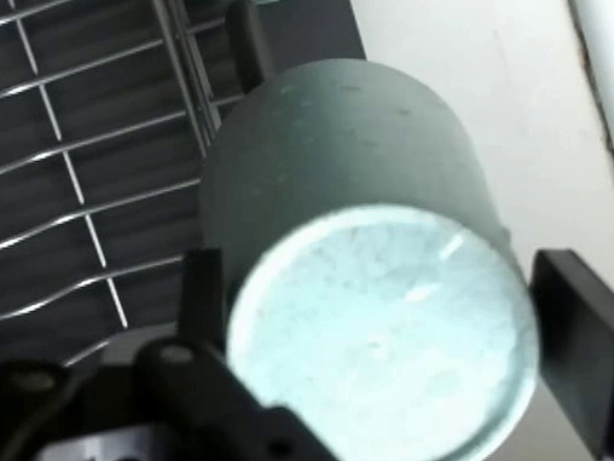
What is the depth value of point (183,49)?
Approximately 32.9 cm.
Estimate how far from the lens point (46,39) is.
Approximately 37.8 cm.
What's the distance to point (323,301) from the camera position?
Approximately 15.8 cm.
I'd like to know which is nearer the camera: point (221,397) or point (557,268).
Point (221,397).
Estimate the camera's range to point (128,438).
Approximately 11.5 cm.
Find the depth of point (533,411).
Approximately 43.9 cm.
